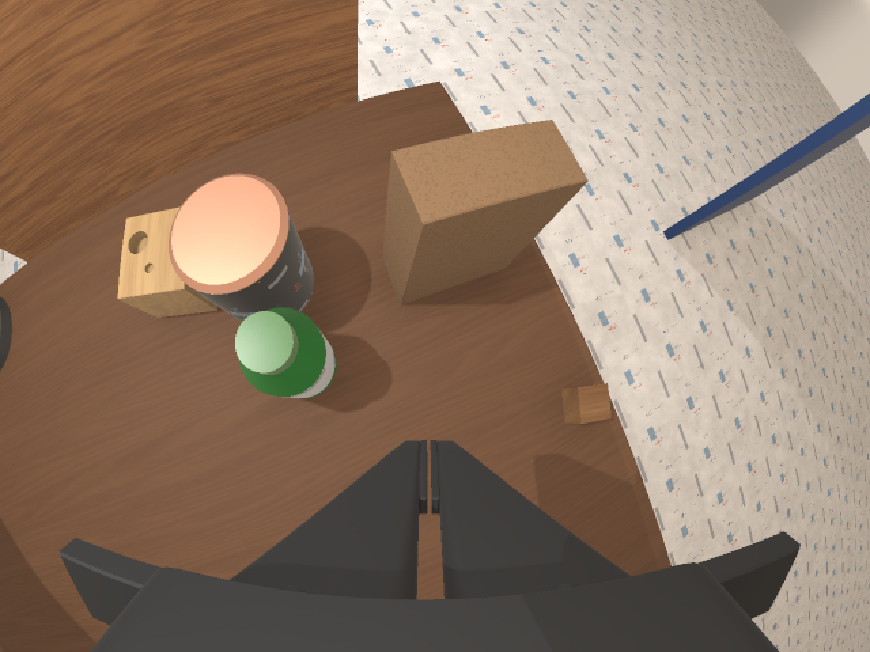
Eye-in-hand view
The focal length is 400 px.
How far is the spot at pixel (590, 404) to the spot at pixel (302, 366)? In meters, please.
Approximately 0.213 m
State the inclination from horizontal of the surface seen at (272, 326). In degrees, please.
Approximately 0°
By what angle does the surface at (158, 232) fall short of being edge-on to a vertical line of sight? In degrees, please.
Approximately 90°
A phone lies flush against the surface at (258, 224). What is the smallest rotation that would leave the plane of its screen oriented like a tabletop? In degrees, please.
Approximately 0°
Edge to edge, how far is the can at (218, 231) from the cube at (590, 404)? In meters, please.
Approximately 0.215 m
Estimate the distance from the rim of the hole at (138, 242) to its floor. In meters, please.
Approximately 0.012 m
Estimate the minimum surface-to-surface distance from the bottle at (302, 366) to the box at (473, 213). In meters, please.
Approximately 0.062 m
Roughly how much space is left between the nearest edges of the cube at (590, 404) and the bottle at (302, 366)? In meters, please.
Approximately 0.182 m
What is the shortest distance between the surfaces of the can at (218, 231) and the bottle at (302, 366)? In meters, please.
Approximately 0.008 m
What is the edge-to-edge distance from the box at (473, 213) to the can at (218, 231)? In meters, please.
Approximately 0.056 m
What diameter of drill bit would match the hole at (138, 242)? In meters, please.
Approximately 0.018 m
